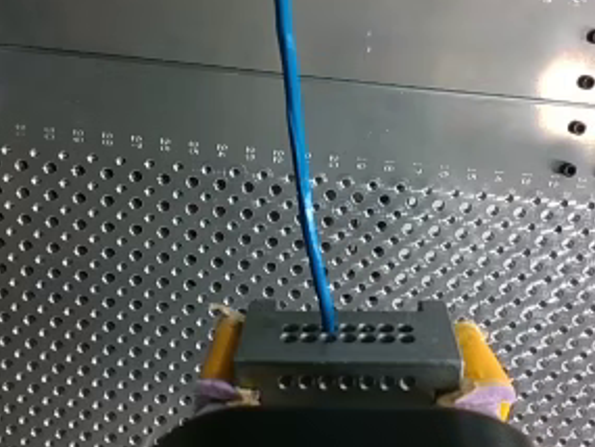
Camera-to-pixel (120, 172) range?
46.2 cm, roughly.
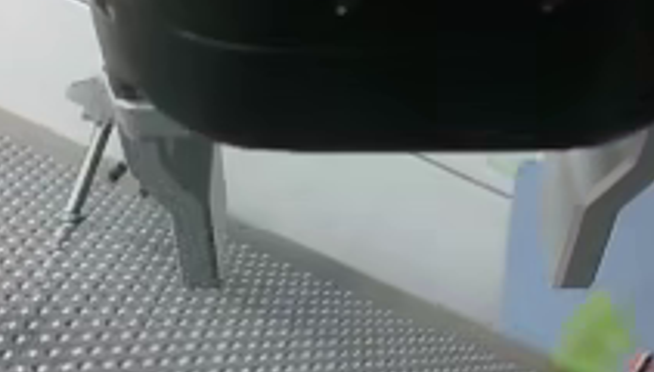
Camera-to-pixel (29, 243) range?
65.1 cm, roughly.
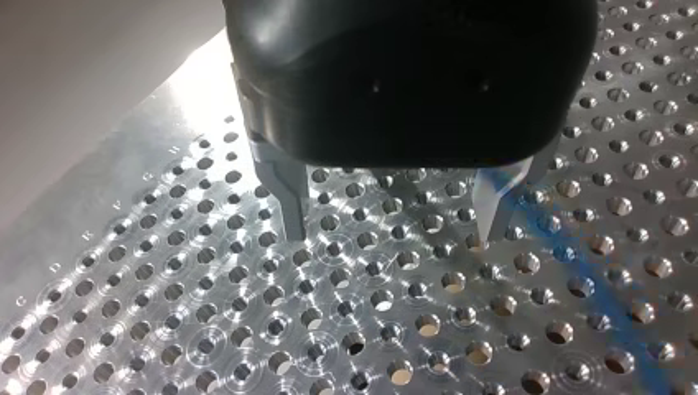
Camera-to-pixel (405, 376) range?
17.7 cm, roughly.
